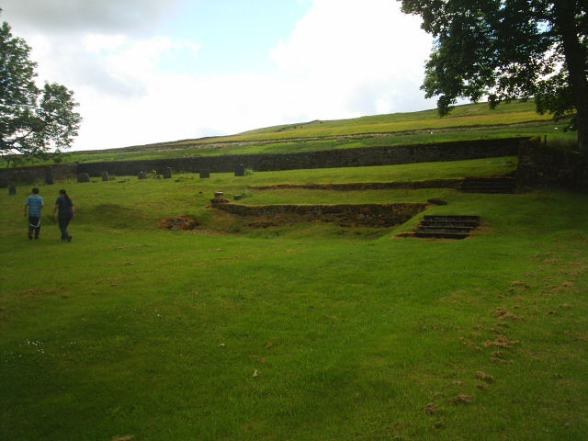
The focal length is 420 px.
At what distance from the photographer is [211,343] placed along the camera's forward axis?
6.45 m

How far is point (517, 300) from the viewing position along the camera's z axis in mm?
7645

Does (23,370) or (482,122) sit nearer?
(23,370)

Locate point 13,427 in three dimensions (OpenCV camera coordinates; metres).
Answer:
(-3.06, 2.26, 4.59)

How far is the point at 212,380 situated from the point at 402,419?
7.93 ft

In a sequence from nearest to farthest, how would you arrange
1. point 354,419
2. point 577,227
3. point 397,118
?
1. point 354,419
2. point 577,227
3. point 397,118

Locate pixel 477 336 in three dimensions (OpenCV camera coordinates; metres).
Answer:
(2.73, 1.73, 6.25)

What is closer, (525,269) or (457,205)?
(525,269)

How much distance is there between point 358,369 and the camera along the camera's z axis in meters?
5.46

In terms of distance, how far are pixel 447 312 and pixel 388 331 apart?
132 cm

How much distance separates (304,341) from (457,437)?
2.72m

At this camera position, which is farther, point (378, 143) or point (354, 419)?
point (378, 143)

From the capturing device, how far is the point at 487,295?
8.01m

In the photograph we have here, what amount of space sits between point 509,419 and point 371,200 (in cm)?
1478

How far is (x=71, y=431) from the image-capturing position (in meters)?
4.56

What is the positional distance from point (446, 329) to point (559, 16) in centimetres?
1502

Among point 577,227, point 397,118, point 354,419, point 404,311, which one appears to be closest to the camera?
point 354,419

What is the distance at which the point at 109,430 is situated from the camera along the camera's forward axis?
4.56 meters

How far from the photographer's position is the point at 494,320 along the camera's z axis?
270 inches

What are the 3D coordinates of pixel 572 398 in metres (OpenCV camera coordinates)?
(3.06, 1.95, 4.60)

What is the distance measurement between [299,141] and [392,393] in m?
41.1

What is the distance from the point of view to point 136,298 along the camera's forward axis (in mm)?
8188

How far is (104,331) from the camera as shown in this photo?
6.75 metres
